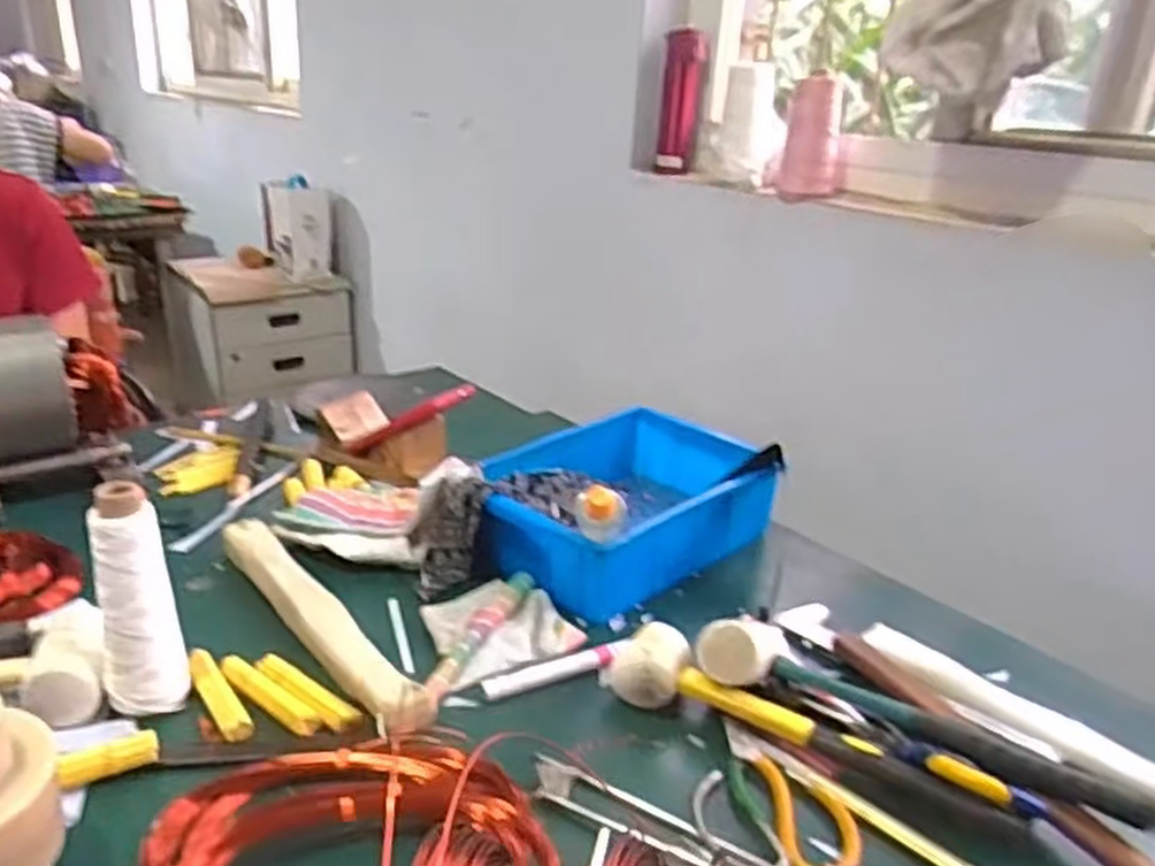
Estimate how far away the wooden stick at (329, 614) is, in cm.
76.8
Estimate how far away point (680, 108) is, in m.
1.510
